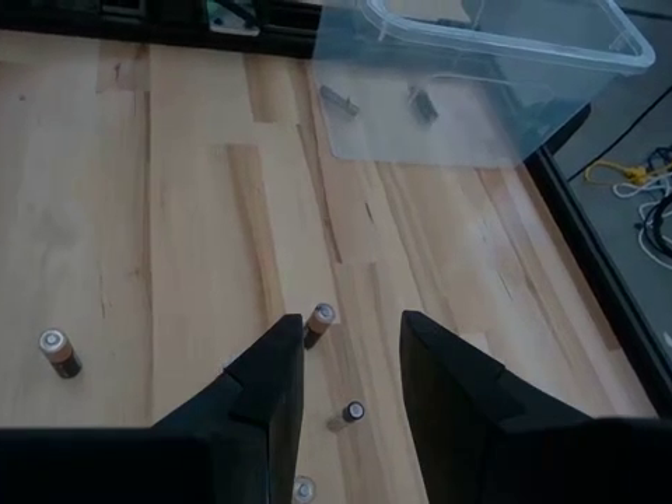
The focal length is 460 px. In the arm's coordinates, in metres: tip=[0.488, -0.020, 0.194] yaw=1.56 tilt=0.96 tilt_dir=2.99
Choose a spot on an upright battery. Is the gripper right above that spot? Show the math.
Upright battery: at (321, 322)
Spot straight below the gripper: (248, 465)
Offset right in the image ≈ 0.035 m
Offset up in the image ≈ 0.077 m
Image right, in the arm's axes = (cos(yaw), sin(yaw)) = (cos(1.56), sin(1.56)) = (0.011, 1.000)
Image up, in the arm's axes = (-sin(yaw), cos(yaw)) = (-1.000, 0.011)
Move = offset right × image right + offset up × image up = 0.035 × (0.011, 1.000) + 0.077 × (-1.000, 0.011) = (-0.077, 0.036) m
Goal = tip + move = (0.488, -0.020) + (-0.077, 0.036) = (0.411, 0.016) m
Distance to move = √((-0.077)² + 0.036²) = 0.085 m
Lined up (within 0.02 m)? 0.085 ≥ 0.02, so no
